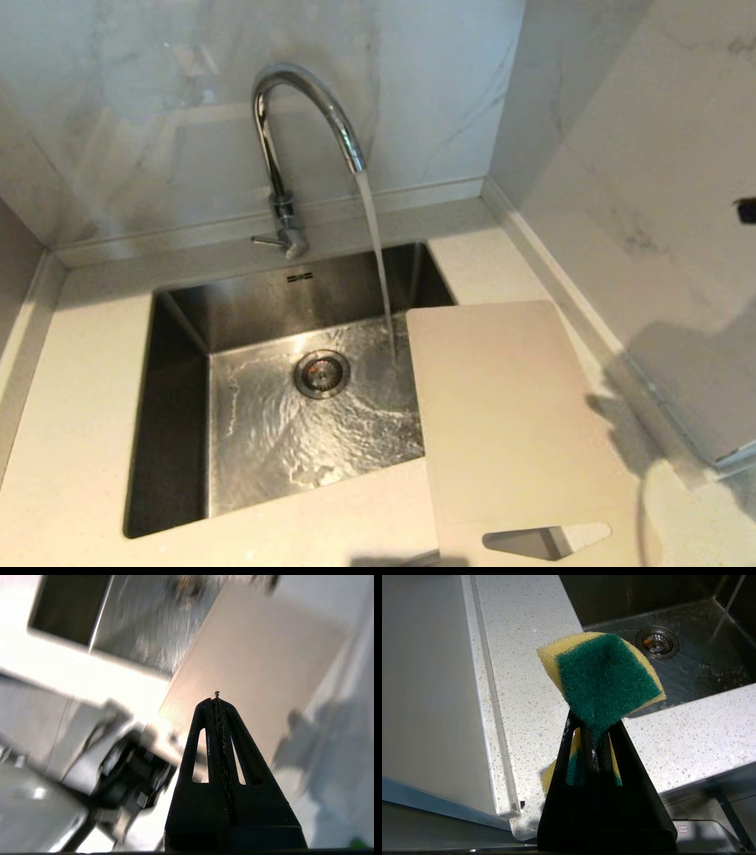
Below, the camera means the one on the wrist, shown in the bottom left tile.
The photo places the surface at (358, 614) at a depth of 422 millimetres.
Looking at the surface at (12, 758) and the surface at (331, 708), the camera sits closer to the surface at (331, 708).
From the surface at (12, 758) to the board at (264, 664) it is 562 millimetres.
The distance between the camera and the board at (264, 664) comes out to 467 millimetres.
The camera sees the surface at (195, 661) at a depth of 499 millimetres.
The scene depth at the surface at (303, 659) is 448 millimetres.
The surface at (338, 610) appears at a camera distance of 432 millimetres.
The distance between the camera and the surface at (285, 744) comes out to 458 millimetres.
